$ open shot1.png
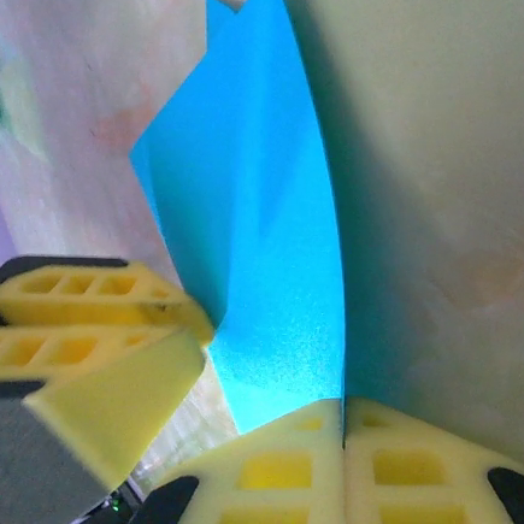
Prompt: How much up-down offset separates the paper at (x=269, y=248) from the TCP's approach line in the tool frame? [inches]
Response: 1.0 inches up

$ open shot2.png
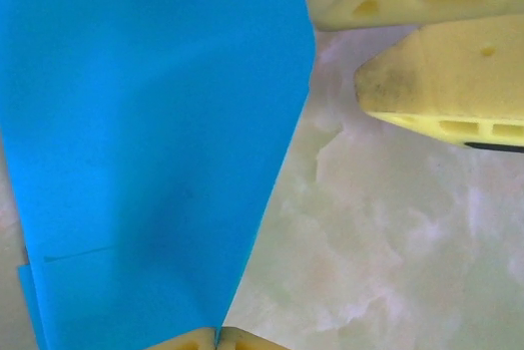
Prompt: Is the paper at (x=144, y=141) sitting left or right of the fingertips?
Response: Left

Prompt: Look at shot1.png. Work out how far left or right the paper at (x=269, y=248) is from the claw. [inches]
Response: 0.6 inches left

